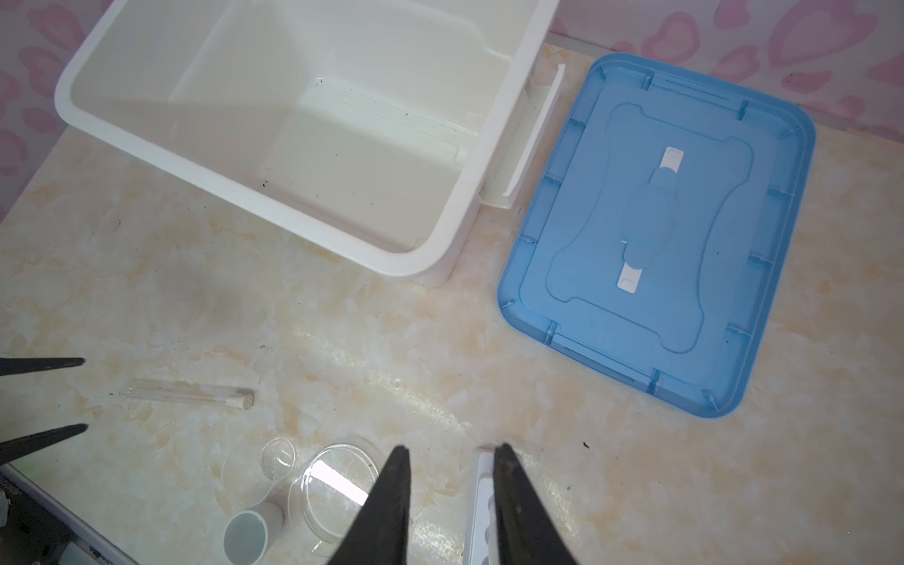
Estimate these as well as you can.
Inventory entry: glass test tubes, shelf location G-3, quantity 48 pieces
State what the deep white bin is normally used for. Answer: Storing or carrying things
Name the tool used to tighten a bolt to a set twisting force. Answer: A torque wrench
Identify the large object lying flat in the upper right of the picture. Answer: It is a blue plastic lid with rounded corners and a raised rim.
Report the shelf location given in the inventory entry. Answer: The shelf location is G-3.
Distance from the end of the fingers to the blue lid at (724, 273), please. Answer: The blue lid at (724, 273) is 36.5 centimeters away.
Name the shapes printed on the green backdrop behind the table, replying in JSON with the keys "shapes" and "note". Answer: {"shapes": "hearts", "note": "The backdrop is pink, not green."}
